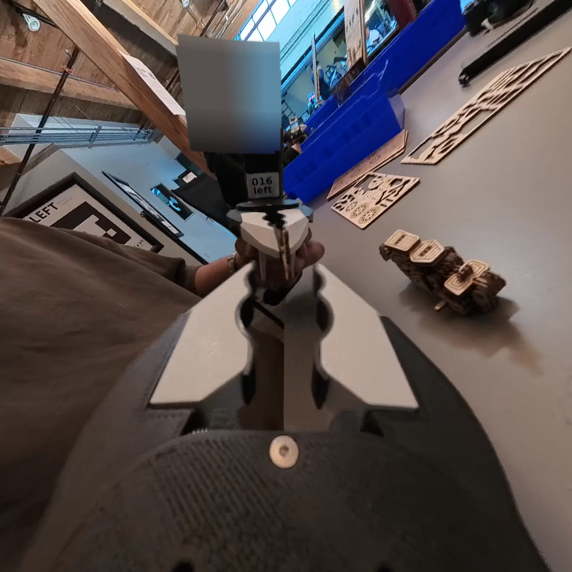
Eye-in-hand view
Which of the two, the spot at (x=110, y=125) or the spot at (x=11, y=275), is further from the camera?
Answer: the spot at (x=110, y=125)
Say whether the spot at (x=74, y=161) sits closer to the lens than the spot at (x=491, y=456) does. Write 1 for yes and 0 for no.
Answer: 0
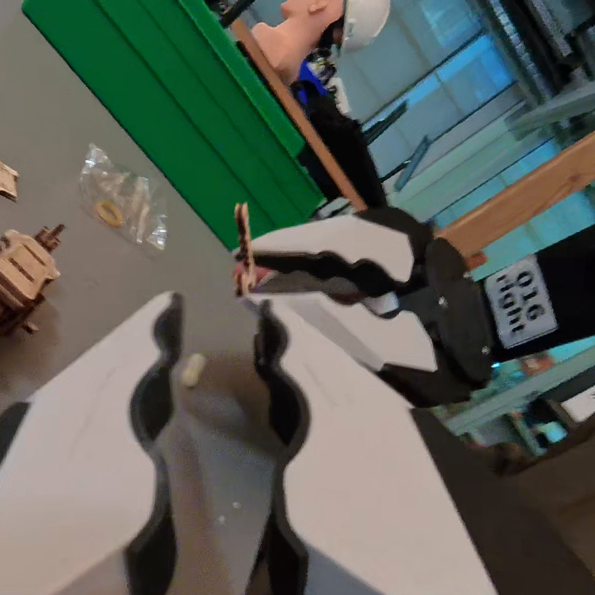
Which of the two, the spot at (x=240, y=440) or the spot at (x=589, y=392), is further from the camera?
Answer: the spot at (x=589, y=392)
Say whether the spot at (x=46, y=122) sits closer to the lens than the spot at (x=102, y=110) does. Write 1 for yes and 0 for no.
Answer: 1
